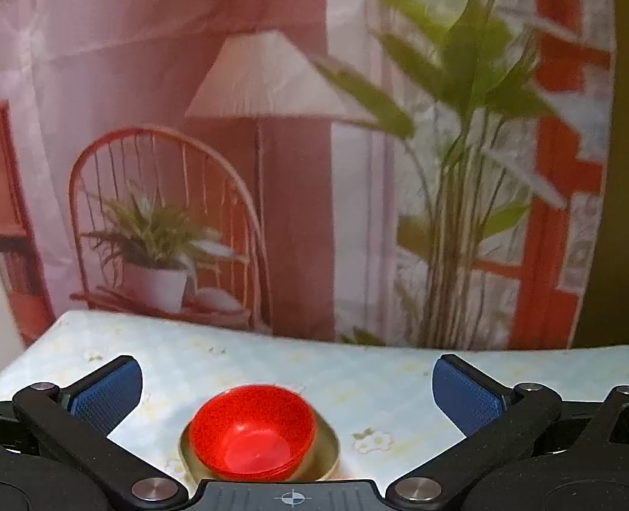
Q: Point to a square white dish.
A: not in the image
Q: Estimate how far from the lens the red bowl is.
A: approximately 44.7 cm
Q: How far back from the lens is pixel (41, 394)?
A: approximately 7.7 cm
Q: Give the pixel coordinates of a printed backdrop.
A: (285, 74)
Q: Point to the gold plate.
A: (324, 451)
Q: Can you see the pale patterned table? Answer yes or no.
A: yes
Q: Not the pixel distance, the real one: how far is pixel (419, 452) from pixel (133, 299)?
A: approximately 62.7 cm
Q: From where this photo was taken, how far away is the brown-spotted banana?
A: not in view
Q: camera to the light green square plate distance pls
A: no light green square plate in this image
